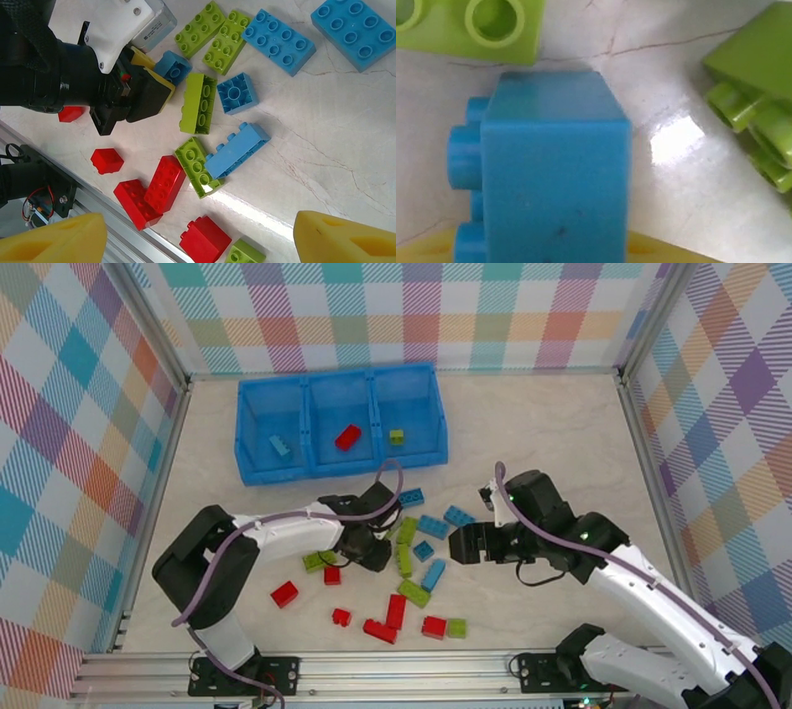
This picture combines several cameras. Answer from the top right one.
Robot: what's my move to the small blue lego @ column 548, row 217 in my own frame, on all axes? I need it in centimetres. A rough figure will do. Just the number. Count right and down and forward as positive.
0, -3, -2

